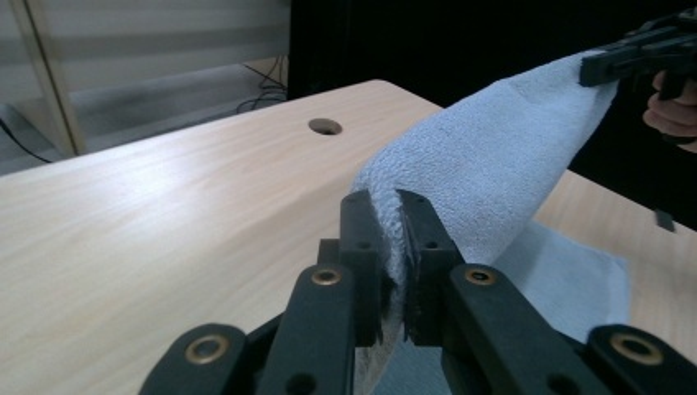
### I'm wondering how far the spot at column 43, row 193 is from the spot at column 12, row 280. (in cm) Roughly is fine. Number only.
10

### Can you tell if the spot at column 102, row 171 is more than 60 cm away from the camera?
Nope

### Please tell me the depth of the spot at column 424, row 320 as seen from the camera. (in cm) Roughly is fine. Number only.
8

